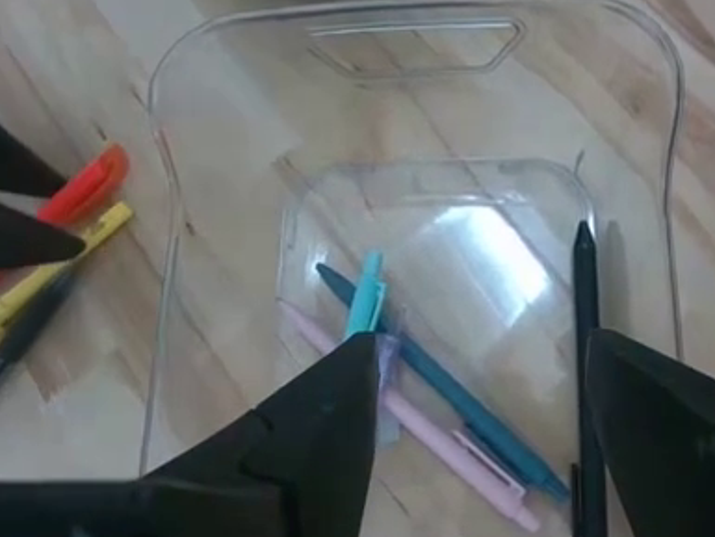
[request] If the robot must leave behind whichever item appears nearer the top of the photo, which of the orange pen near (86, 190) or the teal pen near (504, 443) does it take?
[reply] the teal pen
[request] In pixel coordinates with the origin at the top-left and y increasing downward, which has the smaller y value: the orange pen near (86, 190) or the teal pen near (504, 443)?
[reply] the orange pen
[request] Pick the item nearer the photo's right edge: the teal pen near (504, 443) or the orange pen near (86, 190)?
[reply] the teal pen
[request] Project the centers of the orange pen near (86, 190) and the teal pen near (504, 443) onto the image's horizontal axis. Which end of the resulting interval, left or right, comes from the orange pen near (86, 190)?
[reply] left
